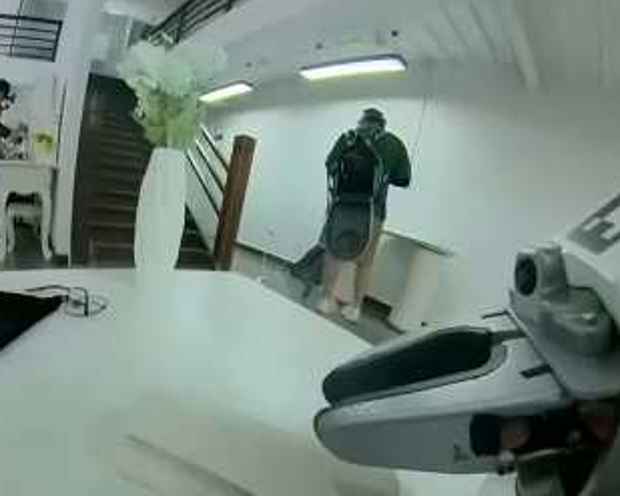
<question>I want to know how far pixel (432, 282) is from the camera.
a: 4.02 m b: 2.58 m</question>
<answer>b</answer>
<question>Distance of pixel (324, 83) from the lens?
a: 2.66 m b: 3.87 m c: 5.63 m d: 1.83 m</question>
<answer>b</answer>
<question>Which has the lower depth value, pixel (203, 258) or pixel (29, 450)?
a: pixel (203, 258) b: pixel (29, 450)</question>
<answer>b</answer>
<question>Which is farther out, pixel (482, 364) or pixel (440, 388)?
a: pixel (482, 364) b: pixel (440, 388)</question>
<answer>a</answer>
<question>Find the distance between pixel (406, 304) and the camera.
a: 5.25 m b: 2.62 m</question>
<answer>b</answer>
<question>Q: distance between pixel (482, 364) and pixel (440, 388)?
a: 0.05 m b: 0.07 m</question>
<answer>a</answer>
